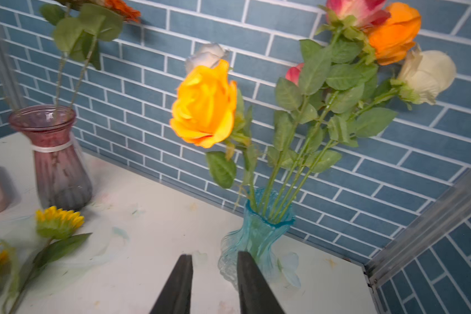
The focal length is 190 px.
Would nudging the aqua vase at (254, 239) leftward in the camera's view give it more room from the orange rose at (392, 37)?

yes

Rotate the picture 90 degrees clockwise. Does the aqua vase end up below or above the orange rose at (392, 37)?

above

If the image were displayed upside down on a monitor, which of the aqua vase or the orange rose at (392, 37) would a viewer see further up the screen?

the aqua vase

